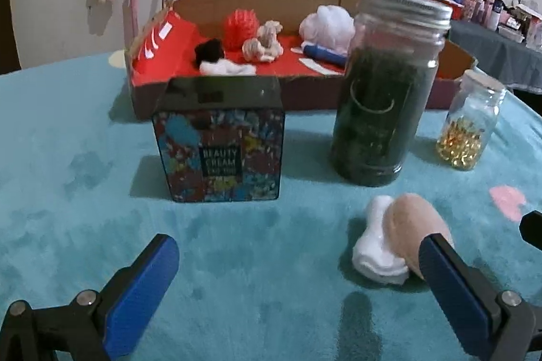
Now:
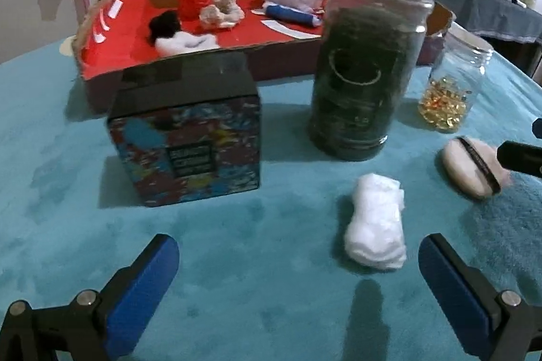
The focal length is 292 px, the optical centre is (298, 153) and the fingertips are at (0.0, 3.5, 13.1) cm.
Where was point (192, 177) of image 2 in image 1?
[219, 179]
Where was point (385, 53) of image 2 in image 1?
[398, 85]
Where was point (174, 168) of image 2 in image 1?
[204, 167]
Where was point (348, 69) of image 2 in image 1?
[365, 97]
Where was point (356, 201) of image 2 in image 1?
[368, 217]
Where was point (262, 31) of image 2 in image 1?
[298, 67]
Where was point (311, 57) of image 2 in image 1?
[335, 88]
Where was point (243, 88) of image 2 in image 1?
[272, 102]
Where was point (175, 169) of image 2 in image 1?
[205, 168]
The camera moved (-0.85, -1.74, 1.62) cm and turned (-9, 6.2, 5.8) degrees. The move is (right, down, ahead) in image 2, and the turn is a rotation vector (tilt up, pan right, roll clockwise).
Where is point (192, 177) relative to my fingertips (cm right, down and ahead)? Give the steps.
Match in image 1: (219, 179)
Lens distortion: small
Corrected for the turn = (219, 179) rotated by (9, -6.2, -5.8) degrees = (185, 143)
Disparity in y = 143 - 177 = -34 px
Pixels from centre = 143 - 153 = -10 px
Depth = (focal length * move down - pixels from centre * move ahead) / disparity = (292 * (-1.74) - (-10) * 1.62) / (-34) = (-508.08 - (-16.2)) / (-34) = -491.88 / (-34) = 14.5 cm
Right of the camera: about -5.5 cm
Down from the camera: about 1.3 cm
From the fingertips = (right, down, depth) - fingertips = (-5.5, 1.3, 14.5) - (0.0, 3.5, 13.1) = (-5.5, -2.2, 1.4) cm
Between the fingers? no
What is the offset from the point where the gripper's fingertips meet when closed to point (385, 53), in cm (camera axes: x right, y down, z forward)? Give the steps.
Match in image 1: (398, 85)
Lens distortion: small
Corrected for the turn = (398, 85) rotated by (9, -6.2, -5.8) degrees = (358, 29)
Disparity in x = 358 - 385 = -27 px
Pixels from centre = 358 - 298 = 60 px
Depth = (focal length * move right - pixels from centre * move ahead) / disparity = (292 * (-0.85) - 60 * 1.62) / (-27) = (-248.2 - 97.2) / (-27) = -345.4 / (-27) = 12.8 cm
Right of the camera: about 4.1 cm
Down from the camera: about -4.7 cm
From the fingertips = (right, down, depth) - fingertips = (4.1, -4.7, 12.8) - (0.0, 3.5, 13.1) = (4.1, -8.2, -0.3) cm
Between the fingers? no
